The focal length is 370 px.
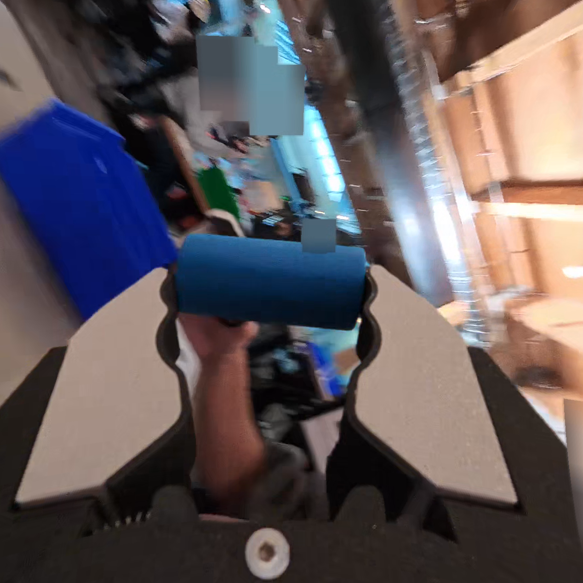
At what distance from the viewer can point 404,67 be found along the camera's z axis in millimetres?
3566

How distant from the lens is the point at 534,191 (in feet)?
11.912

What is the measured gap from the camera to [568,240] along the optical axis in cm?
364.1

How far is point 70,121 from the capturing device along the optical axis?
46.4cm

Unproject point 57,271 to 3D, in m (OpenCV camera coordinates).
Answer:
(-0.291, -0.023, 0.445)

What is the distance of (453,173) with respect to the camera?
386.4 centimetres

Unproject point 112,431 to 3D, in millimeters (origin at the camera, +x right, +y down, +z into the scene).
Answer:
(-34, 26, 67)

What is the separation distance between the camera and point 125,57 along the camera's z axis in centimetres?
427.9

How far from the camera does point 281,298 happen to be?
119mm

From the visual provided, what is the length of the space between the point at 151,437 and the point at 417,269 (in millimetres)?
4997

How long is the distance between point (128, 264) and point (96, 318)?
37.5cm

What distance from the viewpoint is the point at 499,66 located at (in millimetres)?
3019

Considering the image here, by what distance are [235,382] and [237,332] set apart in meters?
0.101

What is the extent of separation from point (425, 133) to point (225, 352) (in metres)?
3.897

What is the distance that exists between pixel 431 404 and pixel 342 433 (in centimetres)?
1.9

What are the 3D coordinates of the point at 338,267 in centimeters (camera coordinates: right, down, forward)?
(1.5, -0.7, 12.0)

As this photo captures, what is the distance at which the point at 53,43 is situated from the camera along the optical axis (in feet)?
8.797
